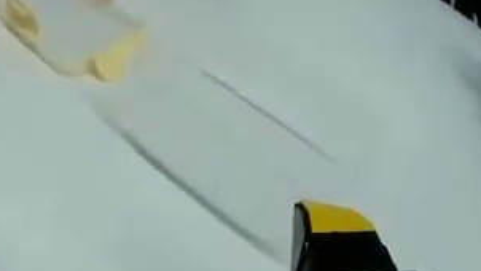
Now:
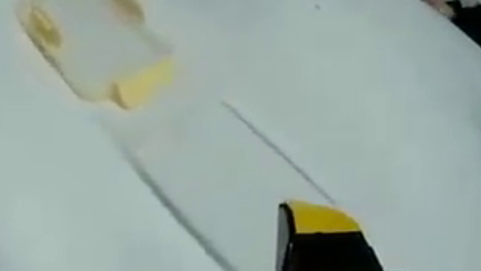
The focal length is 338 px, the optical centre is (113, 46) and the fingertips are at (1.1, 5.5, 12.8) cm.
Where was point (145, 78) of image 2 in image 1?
[119, 51]
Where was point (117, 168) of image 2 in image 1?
[100, 136]
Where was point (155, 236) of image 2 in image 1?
[149, 195]
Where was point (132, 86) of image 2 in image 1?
[108, 60]
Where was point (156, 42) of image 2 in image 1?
[127, 19]
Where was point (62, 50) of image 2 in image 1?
[39, 35]
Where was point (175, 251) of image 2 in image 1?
[173, 208]
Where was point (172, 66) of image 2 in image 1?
[145, 39]
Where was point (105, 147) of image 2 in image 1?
[88, 118]
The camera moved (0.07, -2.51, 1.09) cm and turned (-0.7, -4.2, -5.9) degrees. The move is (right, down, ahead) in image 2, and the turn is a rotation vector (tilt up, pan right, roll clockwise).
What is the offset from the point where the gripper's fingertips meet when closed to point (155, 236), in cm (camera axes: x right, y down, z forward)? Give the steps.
In image 1: (149, 195)
Lens distortion: too large to triangulate
Estimated depth: about 19.2 cm
Right of the camera: about 2.7 cm
Down from the camera: about 12.3 cm
Offset = (right, down, depth) - fingertips = (2.7, 12.3, 19.2) - (1.1, 5.5, 12.8) = (1.6, 6.8, 6.4) cm
If I closed now, would that point be between the fingertips? no
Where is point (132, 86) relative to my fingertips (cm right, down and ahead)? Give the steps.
In image 1: (108, 60)
Lens distortion: small
With the camera's turn undone = (108, 60) rotated by (0.7, 4.2, 5.9) degrees = (132, 57)
Disparity in y = 57 - 86 = -29 px
Pixels from centre = 57 - 46 = 11 px
Depth = (focal length * move down - pixels from centre * move ahead) / disparity = (338 * (-2.51) - 11 * 1.09) / (-29) = (-848.38 - 11.99) / (-29) = -860.37 / (-29) = 29.7 cm
Right of the camera = (x - centre x) * depth / focal length = (132 - 113) * 29.7 / 338 = 1.7 cm
Down from the camera = (y - centre y) * depth / focal length = (86 - 46) * 29.7 / 338 = 3.5 cm
Offset = (right, down, depth) - fingertips = (1.7, 3.5, 29.7) - (1.1, 5.5, 12.8) = (0.6, -2.0, 16.9) cm
If I closed now, would that point be between the fingertips? no
